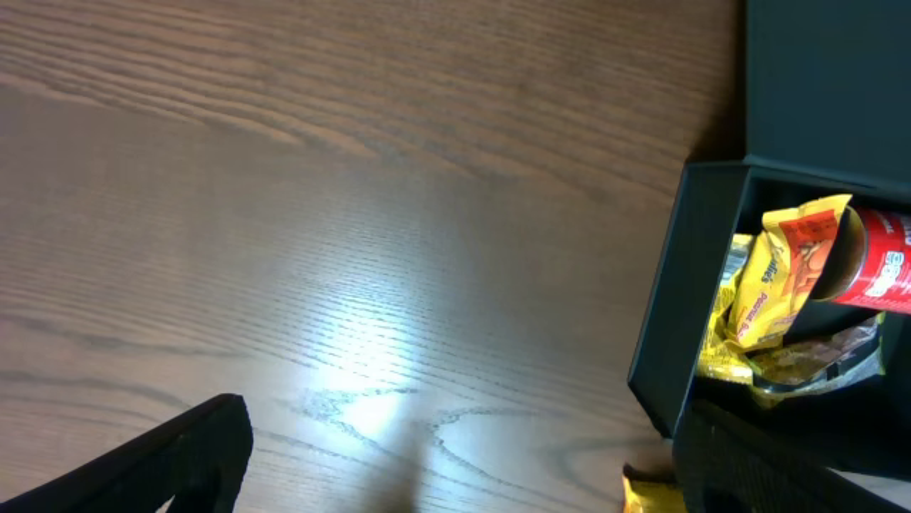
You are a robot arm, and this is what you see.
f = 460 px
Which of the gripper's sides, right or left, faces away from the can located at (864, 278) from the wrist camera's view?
left
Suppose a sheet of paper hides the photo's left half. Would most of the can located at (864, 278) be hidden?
no
